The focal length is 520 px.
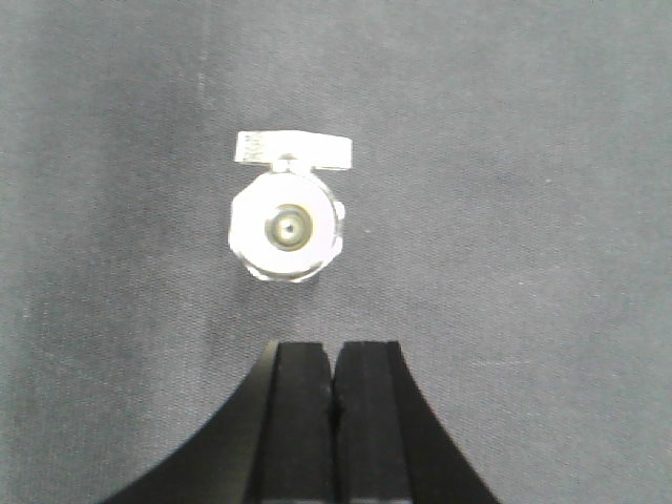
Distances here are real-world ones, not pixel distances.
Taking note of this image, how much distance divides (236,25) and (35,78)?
10.5cm

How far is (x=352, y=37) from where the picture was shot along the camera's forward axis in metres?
0.262

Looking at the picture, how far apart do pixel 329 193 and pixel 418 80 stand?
0.102 meters

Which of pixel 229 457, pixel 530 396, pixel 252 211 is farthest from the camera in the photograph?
pixel 530 396

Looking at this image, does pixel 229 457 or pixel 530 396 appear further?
pixel 530 396

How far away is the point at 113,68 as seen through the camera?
0.872ft

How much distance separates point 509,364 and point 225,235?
0.153 metres

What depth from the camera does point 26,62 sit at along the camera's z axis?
265mm

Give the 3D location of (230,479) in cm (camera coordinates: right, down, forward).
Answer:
(-1.2, 3.2, 6.6)

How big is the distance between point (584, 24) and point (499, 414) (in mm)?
199

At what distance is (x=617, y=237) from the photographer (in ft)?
0.846

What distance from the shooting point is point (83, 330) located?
0.856ft

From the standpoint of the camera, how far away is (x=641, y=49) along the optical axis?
0.878 feet

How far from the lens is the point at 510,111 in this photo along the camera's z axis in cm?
26.1

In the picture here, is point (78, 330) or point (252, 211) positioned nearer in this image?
point (252, 211)

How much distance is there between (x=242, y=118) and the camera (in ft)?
0.872

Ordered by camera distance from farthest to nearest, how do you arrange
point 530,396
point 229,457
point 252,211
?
point 530,396
point 252,211
point 229,457

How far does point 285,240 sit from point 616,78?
0.194 metres

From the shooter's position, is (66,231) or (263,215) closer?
(263,215)

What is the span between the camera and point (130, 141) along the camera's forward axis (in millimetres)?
267

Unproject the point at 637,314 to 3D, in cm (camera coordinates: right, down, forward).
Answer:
(15.2, 4.1, 25.4)

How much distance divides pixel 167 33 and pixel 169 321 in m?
0.146

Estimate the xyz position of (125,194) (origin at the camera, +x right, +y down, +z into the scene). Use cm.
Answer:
(-10.1, -1.8, 26.6)
